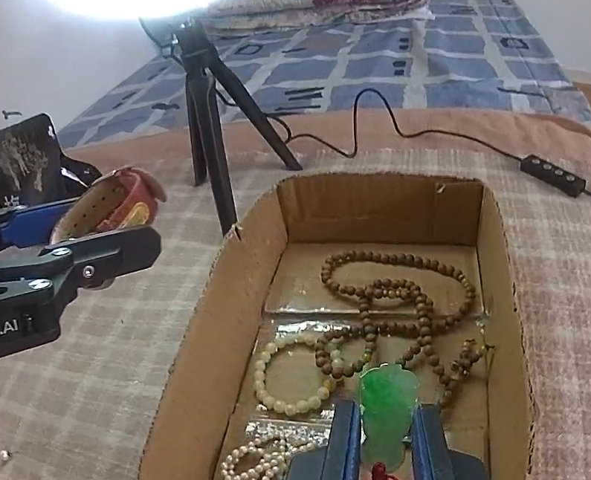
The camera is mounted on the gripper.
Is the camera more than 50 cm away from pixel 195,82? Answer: No.
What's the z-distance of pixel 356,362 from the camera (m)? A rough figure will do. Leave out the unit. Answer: 0.28
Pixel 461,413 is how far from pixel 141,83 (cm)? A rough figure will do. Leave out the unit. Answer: 102
